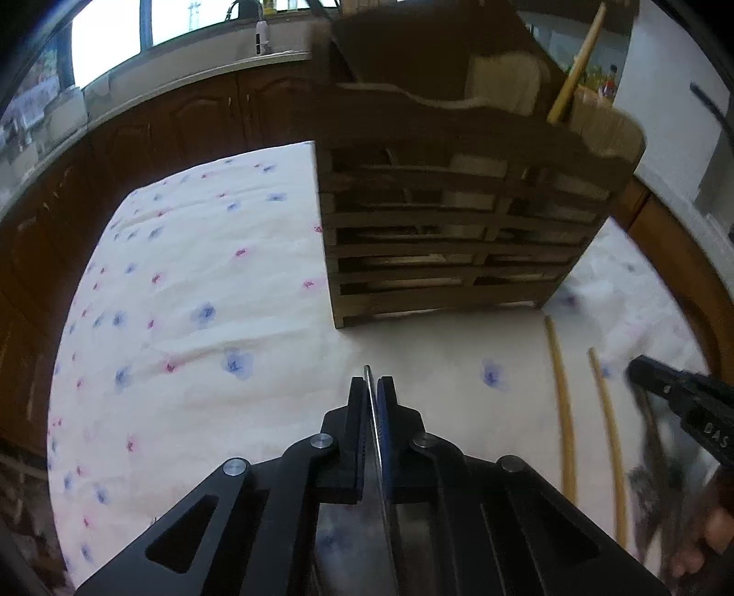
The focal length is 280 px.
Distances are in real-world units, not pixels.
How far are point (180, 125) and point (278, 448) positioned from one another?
3.830 feet

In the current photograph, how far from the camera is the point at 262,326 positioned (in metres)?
0.130

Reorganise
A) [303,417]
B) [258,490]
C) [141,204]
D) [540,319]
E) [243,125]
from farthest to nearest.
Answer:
[243,125]
[141,204]
[540,319]
[303,417]
[258,490]

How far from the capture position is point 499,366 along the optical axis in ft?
0.409

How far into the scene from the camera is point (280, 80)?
695mm

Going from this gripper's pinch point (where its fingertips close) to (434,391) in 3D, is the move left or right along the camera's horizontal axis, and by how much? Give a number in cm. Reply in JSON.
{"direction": "right", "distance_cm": 2.8}

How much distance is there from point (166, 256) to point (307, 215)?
0.106 metres

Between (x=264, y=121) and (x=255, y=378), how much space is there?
3.493 feet

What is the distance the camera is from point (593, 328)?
141 millimetres

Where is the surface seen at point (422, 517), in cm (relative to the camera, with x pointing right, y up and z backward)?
(2.0, -7.9, -8.8)

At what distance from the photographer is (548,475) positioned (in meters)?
0.093

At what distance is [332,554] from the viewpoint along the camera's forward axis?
0.248 feet

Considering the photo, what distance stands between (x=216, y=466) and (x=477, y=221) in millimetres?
142

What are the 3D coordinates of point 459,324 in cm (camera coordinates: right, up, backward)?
(4.4, -0.6, -13.7)

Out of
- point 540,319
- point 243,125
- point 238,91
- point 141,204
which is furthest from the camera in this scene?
point 243,125

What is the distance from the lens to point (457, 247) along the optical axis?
106mm

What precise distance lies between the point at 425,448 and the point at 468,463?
0.013 metres

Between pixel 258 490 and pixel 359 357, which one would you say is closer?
pixel 258 490

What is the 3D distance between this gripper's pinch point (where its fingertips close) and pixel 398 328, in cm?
3.1

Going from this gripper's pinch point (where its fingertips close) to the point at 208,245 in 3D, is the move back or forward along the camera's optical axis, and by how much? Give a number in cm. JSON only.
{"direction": "forward", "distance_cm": 3.2}

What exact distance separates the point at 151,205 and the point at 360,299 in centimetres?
24.2

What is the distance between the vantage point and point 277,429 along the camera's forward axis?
0.103 metres

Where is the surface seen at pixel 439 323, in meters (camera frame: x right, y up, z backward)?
(0.034, -0.005, -0.137)

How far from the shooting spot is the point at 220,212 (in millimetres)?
184

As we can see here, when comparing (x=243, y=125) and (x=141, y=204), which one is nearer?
(x=141, y=204)

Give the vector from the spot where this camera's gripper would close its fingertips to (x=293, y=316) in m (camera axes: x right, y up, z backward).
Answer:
(-0.038, 0.033, -0.004)

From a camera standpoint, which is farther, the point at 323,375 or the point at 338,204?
the point at 323,375
